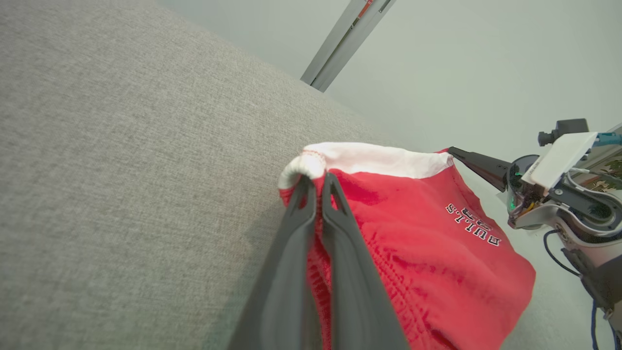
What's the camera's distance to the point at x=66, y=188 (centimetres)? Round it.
9

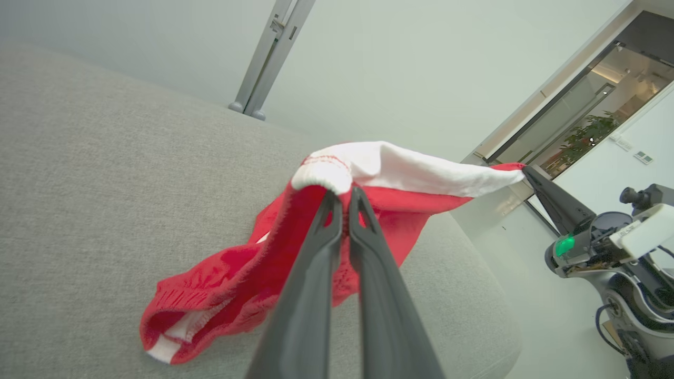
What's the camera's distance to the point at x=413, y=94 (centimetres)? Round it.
91

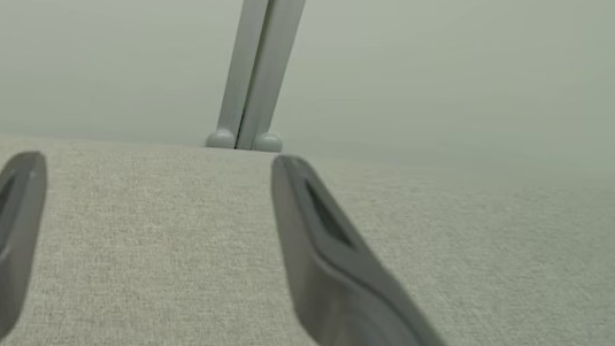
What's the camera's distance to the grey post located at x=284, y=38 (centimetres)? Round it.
75

